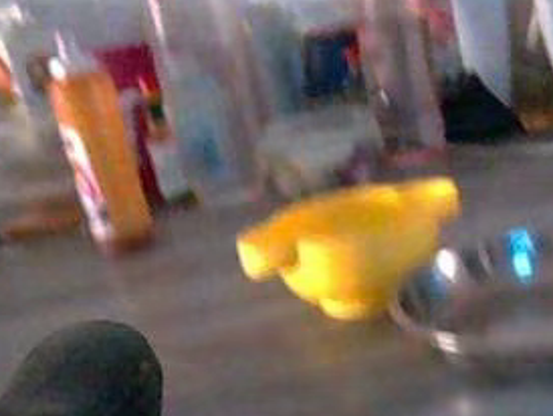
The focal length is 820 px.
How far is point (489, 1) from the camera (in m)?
0.870
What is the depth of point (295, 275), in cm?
47.3
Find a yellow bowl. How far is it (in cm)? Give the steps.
Pixel: (346, 249)
Edge pixels: (246, 275), (436, 237)
Apparent size = sqrt((436 - 246)^2 + (275 - 237)^2) = 194 px
Actual size ≈ 11.2 cm
Depth = focal length * actual size / apparent size = 820 * 11.2 / 194 = 47.3 cm
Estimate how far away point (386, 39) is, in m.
0.787
